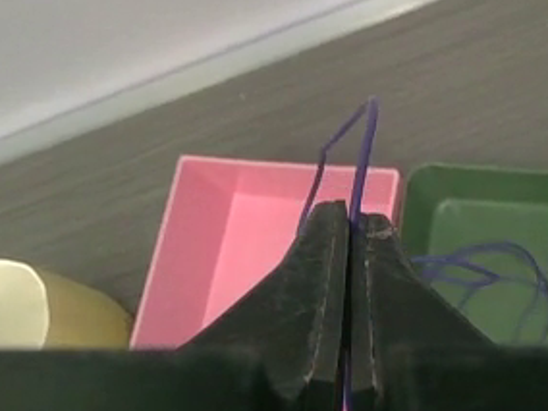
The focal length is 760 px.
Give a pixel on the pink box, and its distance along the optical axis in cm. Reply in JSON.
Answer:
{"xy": [226, 230], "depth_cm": 54.1}

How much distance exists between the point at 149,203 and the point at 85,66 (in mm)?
127

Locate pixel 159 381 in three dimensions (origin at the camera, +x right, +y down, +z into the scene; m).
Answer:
(-0.005, 0.008, 0.036)

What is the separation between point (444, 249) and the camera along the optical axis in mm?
471

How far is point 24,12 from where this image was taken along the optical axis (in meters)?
0.55

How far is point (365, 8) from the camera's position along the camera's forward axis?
22.19 inches

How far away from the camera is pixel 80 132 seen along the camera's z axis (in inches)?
25.44

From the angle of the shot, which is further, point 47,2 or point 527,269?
point 47,2

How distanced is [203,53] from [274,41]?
62 mm

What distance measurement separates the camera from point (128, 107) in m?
0.63

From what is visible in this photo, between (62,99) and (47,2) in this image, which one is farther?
(62,99)

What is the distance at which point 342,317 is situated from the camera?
94mm

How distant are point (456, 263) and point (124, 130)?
0.972 feet

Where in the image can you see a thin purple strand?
(367, 143)

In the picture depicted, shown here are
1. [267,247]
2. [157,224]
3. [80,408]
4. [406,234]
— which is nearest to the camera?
[80,408]

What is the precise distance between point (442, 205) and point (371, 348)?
0.41m

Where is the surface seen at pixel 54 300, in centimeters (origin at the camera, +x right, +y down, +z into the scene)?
(-12.5, 5.4, 45.9)

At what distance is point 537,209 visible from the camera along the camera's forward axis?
0.45m

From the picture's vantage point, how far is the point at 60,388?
36 mm
